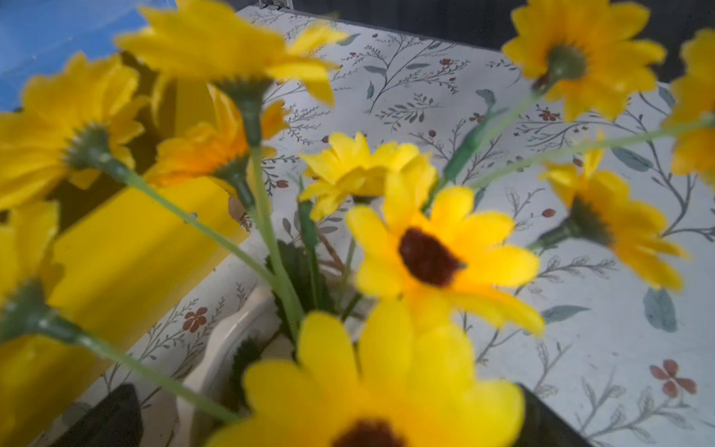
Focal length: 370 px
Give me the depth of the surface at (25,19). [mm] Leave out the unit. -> 132
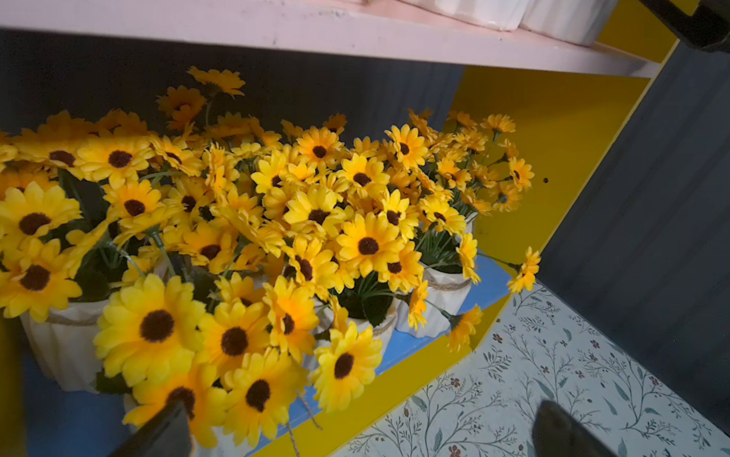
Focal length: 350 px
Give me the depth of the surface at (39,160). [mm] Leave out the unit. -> 175
